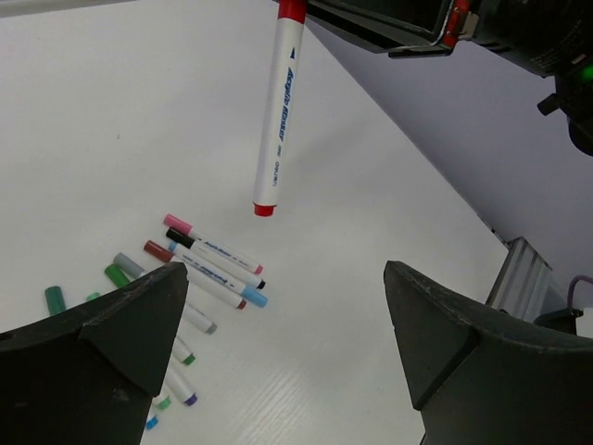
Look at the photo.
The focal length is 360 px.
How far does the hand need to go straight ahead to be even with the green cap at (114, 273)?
For the fingertips to be even with the green cap at (114, 273), the arm must advance 10.4 centimeters.
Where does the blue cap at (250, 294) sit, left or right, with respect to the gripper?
The side of the gripper that the blue cap at (250, 294) is on is the left.
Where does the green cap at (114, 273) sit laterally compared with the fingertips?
The horizontal offset in the image from the tool tip to the green cap at (114, 273) is 17.2 centimeters left.
